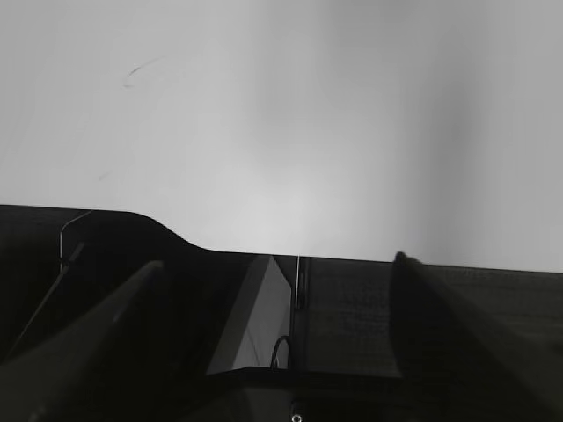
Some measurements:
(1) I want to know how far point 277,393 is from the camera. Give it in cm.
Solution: 29.6 centimeters from the camera.
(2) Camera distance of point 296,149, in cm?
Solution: Its depth is about 26.4 centimeters.
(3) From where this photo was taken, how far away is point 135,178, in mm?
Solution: Roughly 278 millimeters.
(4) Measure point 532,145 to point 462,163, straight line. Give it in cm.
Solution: Around 4.0 centimeters.
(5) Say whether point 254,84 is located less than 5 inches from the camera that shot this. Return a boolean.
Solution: False
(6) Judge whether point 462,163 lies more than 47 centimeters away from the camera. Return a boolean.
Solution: False
